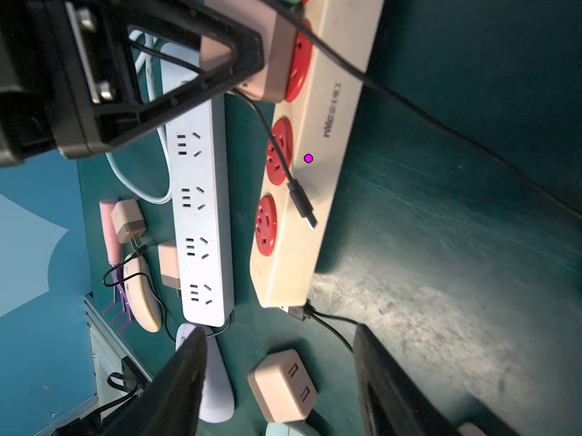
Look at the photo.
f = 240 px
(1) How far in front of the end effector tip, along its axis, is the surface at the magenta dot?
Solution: Roughly 0.061 metres ahead of the tips.
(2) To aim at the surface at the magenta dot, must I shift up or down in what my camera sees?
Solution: Move up in the image.
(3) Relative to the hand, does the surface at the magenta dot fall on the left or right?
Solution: Right for the surface at the magenta dot.
